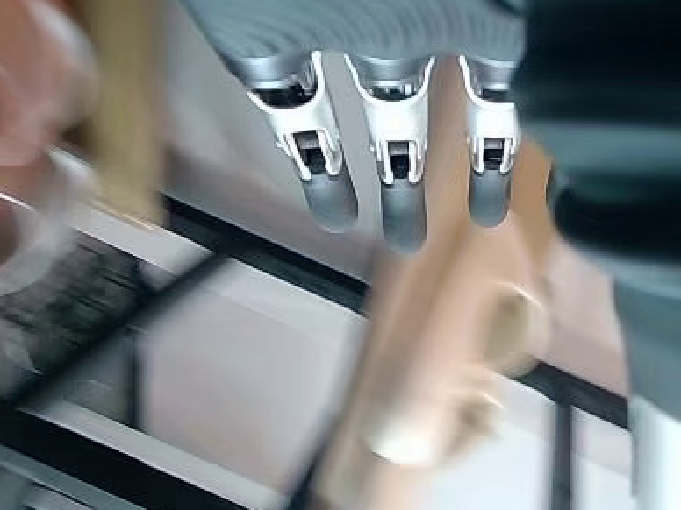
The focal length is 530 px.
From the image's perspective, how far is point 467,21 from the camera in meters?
0.07

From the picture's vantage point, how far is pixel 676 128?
0.04 meters

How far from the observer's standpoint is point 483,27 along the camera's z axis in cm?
7.4

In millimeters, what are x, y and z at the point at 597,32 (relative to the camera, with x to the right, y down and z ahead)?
(23, -20, 46)

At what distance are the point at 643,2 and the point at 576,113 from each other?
0.01 m

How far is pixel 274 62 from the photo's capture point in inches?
3.77

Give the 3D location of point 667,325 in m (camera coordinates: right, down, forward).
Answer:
(0.037, 0.008, 0.053)

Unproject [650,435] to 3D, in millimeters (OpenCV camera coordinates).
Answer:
(41, 24, 63)

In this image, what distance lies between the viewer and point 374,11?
73mm

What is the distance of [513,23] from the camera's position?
69 millimetres

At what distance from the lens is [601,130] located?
0.05m

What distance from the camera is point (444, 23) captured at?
0.248 feet

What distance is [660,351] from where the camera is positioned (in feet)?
0.18
